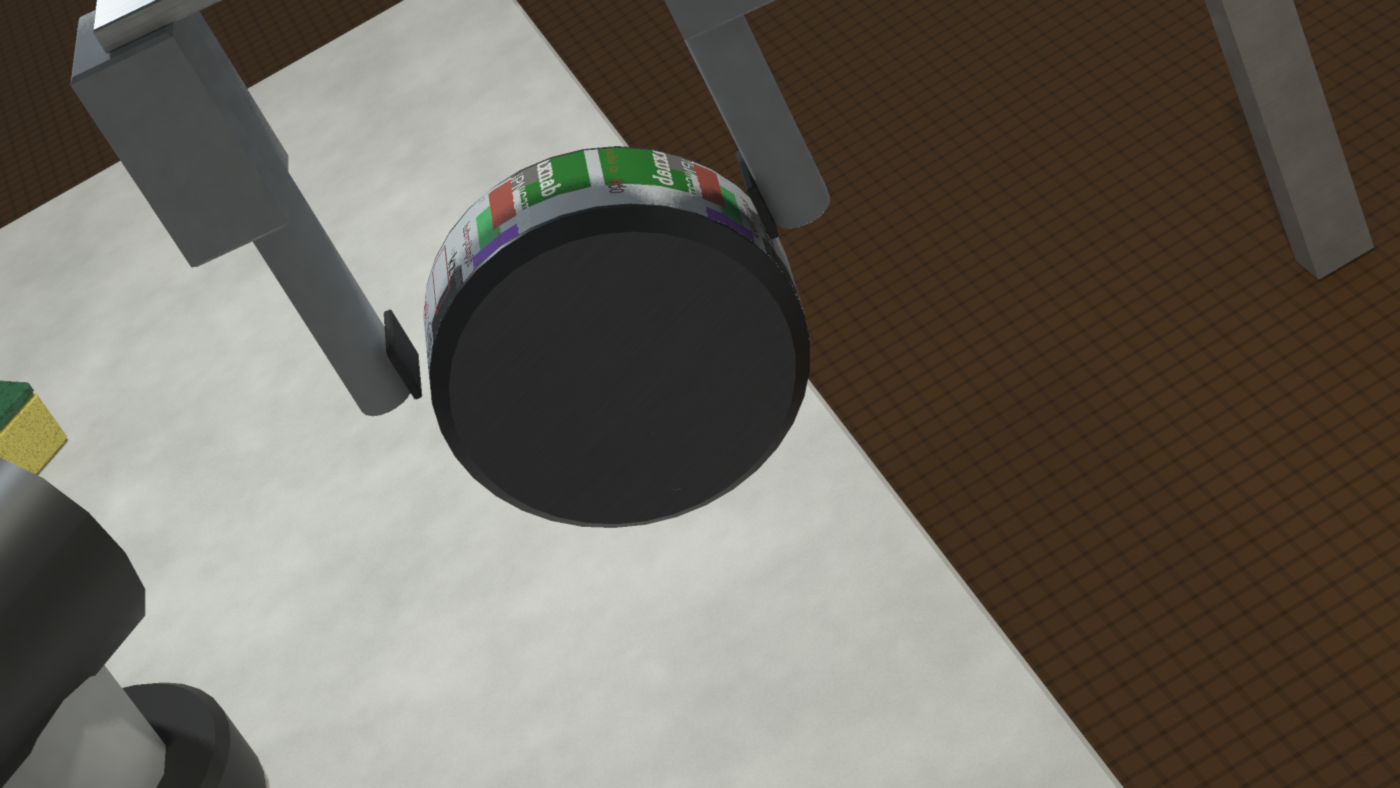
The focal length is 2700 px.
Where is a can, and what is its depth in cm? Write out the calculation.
Location: (614, 338)
Endpoints: (598, 148), (636, 525)
Apparent span = sqrt((636 - 598)**2 + (525 - 148)**2) = 379 px
True span ~ 8.7 cm
Depth = focal length * true span / apparent span = 2700 * 8.7 / 379 = 62.0 cm
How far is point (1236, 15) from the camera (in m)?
2.353
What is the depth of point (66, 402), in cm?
129.3
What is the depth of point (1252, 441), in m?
2.393
